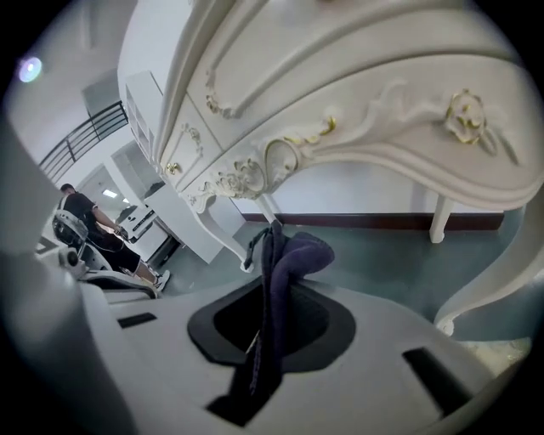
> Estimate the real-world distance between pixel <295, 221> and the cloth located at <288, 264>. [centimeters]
82.9cm
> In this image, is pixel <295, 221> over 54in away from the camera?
No
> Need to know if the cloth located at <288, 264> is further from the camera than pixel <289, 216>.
No
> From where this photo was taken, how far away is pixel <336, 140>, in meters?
0.083m
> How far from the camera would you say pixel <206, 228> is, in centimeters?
56.7cm
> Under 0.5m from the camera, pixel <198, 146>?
Yes
